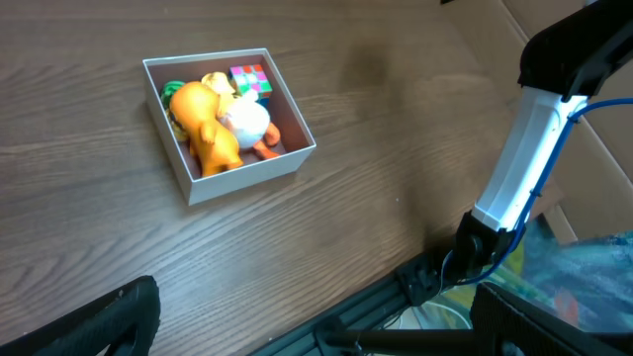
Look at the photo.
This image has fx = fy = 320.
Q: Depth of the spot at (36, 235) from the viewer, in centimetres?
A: It's about 38.2 centimetres away.
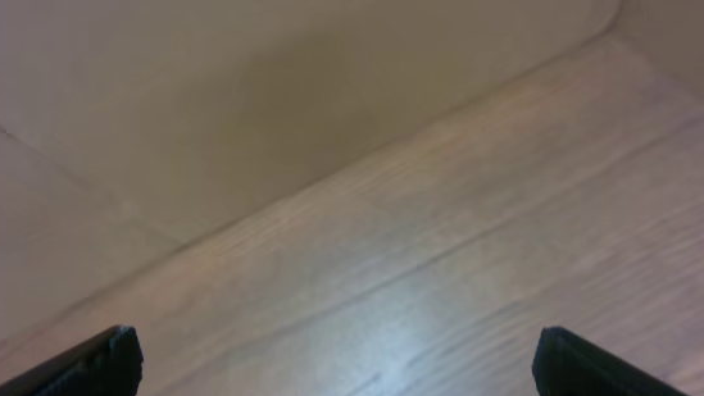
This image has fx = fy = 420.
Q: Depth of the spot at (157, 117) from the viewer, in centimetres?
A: It's about 37.8 centimetres away.
